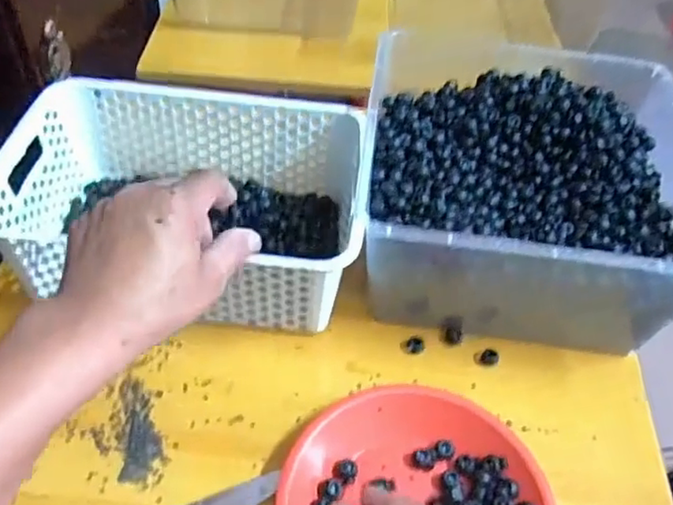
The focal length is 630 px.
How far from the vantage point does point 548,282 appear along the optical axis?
511 mm

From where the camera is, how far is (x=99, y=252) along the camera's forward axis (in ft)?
1.111

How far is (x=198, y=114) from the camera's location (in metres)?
0.622

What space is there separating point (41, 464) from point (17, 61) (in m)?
0.426

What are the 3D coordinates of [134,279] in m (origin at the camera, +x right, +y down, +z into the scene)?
(-0.107, 0.014, 0.333)

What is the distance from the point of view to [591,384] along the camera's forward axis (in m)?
0.539

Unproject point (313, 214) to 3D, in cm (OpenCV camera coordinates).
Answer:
(-2.4, -4.0, 65.3)

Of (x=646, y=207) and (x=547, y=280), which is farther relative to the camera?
(x=646, y=207)

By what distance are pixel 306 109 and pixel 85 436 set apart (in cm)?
35.1

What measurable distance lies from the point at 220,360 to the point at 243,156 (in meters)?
0.220

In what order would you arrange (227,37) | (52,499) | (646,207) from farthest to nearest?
(227,37), (646,207), (52,499)

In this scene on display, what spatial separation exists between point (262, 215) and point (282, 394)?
17.9 cm

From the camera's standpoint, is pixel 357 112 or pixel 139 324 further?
pixel 357 112

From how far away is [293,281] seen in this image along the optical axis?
0.501 meters

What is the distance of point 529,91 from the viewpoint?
62.4 centimetres

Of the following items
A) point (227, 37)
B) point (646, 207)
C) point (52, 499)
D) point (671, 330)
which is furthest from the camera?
point (671, 330)

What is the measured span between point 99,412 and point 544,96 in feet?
1.640

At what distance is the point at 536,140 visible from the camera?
2.024ft

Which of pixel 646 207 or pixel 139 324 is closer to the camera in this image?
pixel 139 324

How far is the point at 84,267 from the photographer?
13.39 inches

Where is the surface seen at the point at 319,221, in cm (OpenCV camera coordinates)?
(-1.7, -3.2, 65.2)

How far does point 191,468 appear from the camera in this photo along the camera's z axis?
479mm

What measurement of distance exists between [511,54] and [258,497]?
52.8 centimetres
